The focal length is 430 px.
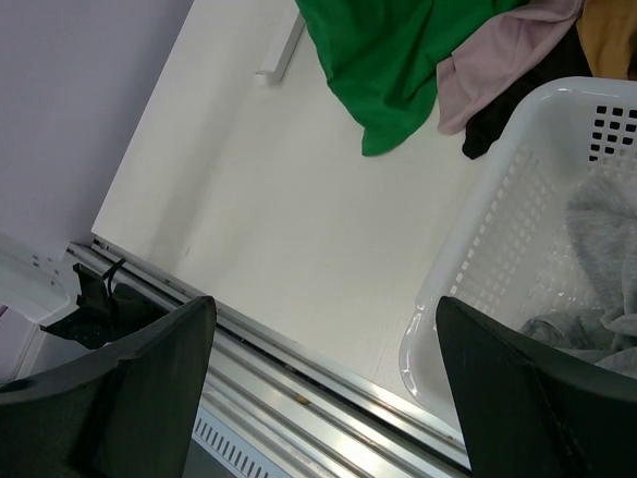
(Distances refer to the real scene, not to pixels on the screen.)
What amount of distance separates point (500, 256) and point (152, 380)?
12.47 inches

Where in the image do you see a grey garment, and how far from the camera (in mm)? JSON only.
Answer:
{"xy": [620, 255], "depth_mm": 324}

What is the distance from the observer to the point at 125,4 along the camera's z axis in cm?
79.4

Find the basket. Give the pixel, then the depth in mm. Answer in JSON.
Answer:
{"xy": [456, 277], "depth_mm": 321}

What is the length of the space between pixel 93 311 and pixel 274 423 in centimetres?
26.2

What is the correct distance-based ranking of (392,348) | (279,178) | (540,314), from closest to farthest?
(540,314), (392,348), (279,178)

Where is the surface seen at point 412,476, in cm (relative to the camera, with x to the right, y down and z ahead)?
(8.6, 21.9, 38.4)

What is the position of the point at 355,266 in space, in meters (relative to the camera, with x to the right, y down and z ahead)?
(0.042, 0.031, 0.480)

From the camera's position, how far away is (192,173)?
68.7cm

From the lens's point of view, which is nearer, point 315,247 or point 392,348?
point 392,348

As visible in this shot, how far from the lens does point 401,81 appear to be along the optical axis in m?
0.478

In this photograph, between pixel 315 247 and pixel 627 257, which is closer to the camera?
pixel 627 257

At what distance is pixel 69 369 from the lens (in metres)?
0.085

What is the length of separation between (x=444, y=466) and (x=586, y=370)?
35.1cm

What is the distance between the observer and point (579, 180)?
0.369 metres

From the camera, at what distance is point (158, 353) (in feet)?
0.327

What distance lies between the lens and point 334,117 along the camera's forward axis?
1.835 feet

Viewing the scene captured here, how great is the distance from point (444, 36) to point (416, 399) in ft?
1.222

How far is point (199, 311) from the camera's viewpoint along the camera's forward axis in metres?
0.131
